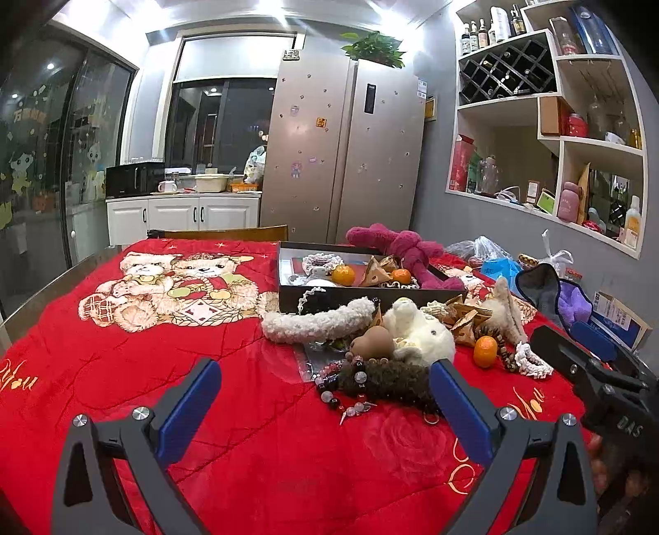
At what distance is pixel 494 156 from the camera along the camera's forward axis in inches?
39.48

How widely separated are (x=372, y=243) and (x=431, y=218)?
103.2 cm

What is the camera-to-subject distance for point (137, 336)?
0.233 m

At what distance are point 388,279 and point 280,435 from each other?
318 millimetres

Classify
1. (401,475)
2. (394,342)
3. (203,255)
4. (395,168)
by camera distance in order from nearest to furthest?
1. (401,475)
2. (394,342)
3. (203,255)
4. (395,168)

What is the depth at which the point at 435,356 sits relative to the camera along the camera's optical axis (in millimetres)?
215

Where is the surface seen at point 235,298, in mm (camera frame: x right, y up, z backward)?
(-129, -22, -352)

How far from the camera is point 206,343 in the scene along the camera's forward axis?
0.826ft

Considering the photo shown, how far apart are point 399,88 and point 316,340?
157.0 cm

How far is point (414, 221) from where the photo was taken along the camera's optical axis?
1.526 metres

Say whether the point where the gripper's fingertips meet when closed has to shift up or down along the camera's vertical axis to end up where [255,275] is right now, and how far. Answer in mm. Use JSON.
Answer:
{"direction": "up", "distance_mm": 50}

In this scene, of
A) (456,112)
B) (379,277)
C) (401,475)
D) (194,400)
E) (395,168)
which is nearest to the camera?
(194,400)

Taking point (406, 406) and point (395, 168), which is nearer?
point (406, 406)

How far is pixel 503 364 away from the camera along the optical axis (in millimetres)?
258

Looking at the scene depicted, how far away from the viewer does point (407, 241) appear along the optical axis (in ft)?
1.512

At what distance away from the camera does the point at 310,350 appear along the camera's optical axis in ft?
0.877

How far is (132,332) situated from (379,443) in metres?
0.290

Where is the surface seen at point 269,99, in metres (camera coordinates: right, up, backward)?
(-0.479, 1.616, -1.744)

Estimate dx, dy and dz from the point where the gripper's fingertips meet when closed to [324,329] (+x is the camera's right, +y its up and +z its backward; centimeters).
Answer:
(0.1, -1.2, -12.8)

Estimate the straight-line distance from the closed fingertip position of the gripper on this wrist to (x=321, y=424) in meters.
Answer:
0.092

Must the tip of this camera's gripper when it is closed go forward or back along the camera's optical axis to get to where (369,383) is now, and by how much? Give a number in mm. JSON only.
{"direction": "forward", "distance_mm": 73}

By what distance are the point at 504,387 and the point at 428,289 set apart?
191 mm

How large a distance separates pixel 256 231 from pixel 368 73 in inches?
47.25

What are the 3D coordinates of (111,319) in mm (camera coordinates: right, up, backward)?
(-280, -47, -242)

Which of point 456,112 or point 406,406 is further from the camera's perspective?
point 456,112

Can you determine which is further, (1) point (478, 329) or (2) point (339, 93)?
(2) point (339, 93)

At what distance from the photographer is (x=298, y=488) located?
0.411ft
